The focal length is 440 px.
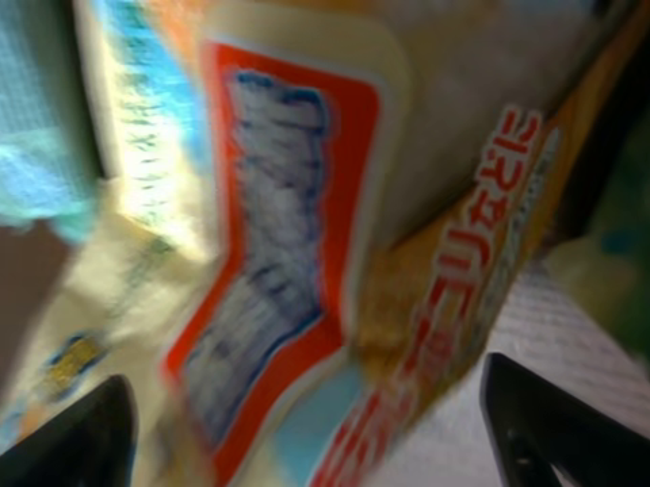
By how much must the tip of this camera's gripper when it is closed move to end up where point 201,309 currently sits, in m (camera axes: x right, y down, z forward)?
(-0.022, -0.019, 0.007)

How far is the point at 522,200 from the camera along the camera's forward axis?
0.07 metres

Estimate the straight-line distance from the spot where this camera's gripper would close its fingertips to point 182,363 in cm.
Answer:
2.7

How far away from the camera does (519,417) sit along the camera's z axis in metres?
0.08

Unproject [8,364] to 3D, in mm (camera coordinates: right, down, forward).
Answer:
(-174, 67, 228)

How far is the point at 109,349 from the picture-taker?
0.11m

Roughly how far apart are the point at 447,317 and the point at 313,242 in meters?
0.03

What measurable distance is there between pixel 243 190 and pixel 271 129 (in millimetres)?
19

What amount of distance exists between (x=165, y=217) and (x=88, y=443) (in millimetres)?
54

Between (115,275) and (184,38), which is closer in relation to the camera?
(184,38)

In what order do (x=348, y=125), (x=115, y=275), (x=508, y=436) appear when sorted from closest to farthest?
(x=348, y=125) → (x=508, y=436) → (x=115, y=275)

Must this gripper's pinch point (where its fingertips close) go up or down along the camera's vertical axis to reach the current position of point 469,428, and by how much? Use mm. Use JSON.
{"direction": "down", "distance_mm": 21}

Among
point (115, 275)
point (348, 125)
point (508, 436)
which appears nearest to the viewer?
point (348, 125)

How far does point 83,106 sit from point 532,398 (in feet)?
0.46

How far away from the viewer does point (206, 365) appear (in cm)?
9.1

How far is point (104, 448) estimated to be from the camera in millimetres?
79

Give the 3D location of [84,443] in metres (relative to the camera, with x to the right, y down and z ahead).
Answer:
(-0.041, 0.034, 0.071)

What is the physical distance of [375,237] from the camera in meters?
0.07

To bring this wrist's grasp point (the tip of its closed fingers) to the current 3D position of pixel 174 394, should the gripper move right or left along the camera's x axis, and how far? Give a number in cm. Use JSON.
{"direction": "left", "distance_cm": 2.7}

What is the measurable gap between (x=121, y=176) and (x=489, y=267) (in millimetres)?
90

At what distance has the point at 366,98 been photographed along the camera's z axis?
58mm

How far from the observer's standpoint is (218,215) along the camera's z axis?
98 mm

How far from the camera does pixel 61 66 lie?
0.411ft

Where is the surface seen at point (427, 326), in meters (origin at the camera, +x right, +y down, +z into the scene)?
(0.017, 0.014, 0.073)

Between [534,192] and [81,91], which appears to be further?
[81,91]

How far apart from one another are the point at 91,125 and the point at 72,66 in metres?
0.02
